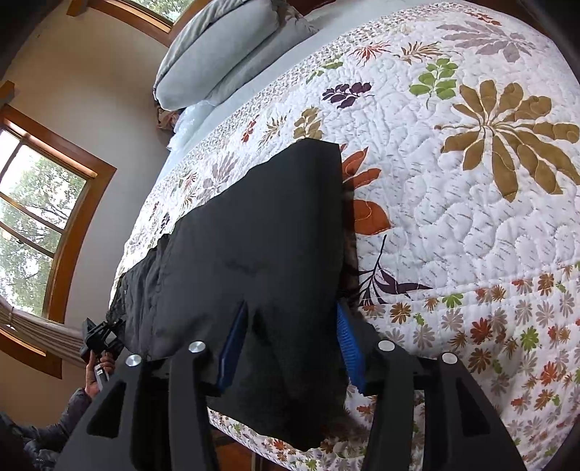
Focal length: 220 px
In this image, is point (x=205, y=125) over 40 centimetres away from the camera? Yes or no? yes
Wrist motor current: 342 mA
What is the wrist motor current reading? 342 mA
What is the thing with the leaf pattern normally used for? It is a bed covering, used to cover a bed and keep people warm.
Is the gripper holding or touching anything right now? Its fingers appear to be touching or gripping the dark fabric lying on the bed.
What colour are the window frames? Brown
